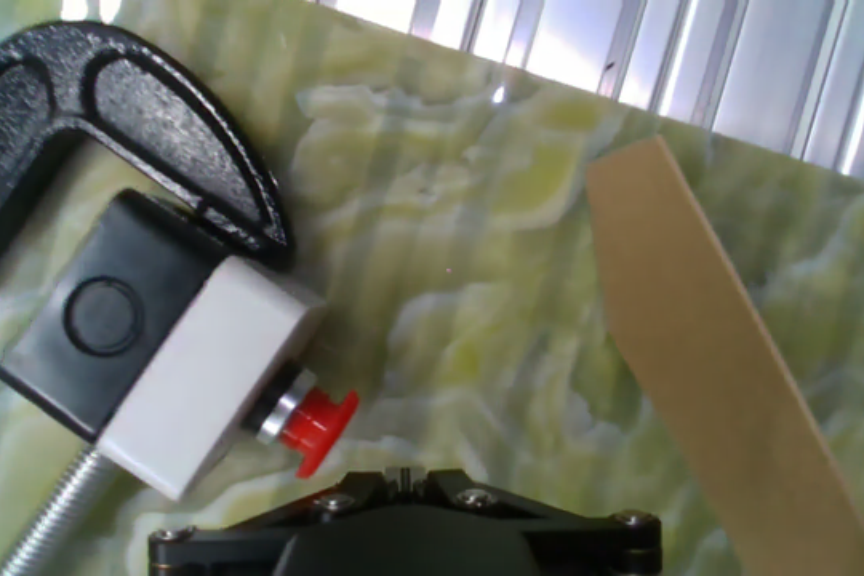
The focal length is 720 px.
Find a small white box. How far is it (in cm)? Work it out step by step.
Location: (205, 396)
Edge pixels: (136, 476), (277, 280)
Size in pixels = sqrt((277 - 136)**2 + (476 - 280)**2) = 241 px
True size ~ 7.4 cm
Depth = focal length * true size / size in pixels = 720 * 7.4 / 241 = 22.1 cm
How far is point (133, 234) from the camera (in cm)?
22.2
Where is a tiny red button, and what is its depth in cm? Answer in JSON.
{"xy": [322, 431], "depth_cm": 24.5}
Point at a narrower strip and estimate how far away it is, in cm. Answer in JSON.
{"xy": [719, 368], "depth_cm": 23.0}
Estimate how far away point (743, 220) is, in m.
0.298
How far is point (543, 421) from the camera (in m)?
0.296
